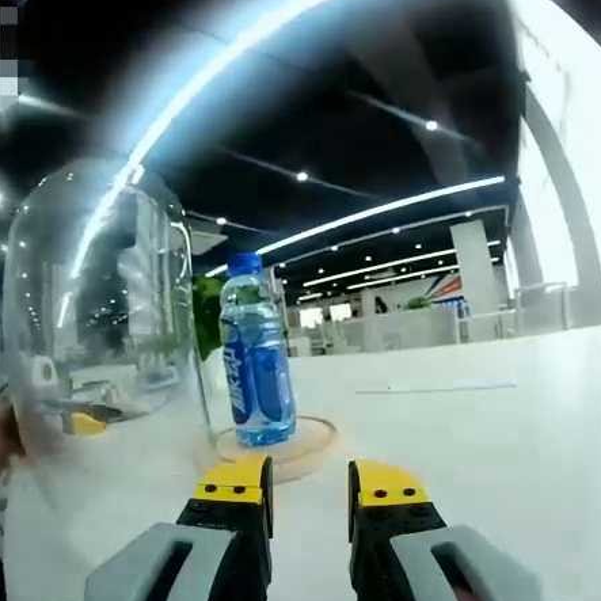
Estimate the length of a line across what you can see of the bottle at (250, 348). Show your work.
Real size ≈ 6.5 cm
Opposite edges: (224, 353), (284, 344)
Size in the image = sqrt((284 - 224)^2 + (353 - 344)^2) = 61 px
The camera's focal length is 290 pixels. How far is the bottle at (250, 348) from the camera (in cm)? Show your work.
Distance = focal length * real size / size in the image = 290 * 6.5 / 61 = 30.9 cm
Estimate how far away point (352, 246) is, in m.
5.296
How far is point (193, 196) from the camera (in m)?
3.189
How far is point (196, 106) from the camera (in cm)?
184.9
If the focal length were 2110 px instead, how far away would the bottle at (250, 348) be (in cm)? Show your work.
Distance = focal length * real size / size in the image = 2110 * 6.5 / 61 = 224.8 cm
